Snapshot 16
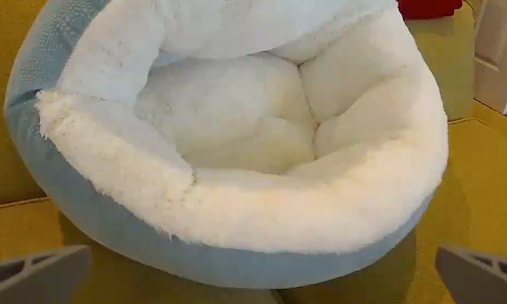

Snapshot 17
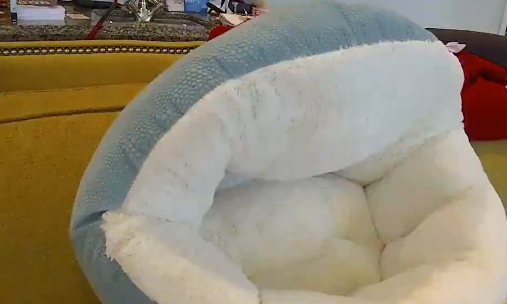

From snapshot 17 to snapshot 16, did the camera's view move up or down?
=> Down
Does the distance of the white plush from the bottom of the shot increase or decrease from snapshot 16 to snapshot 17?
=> Decrease
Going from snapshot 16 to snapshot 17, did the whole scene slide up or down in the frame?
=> Down
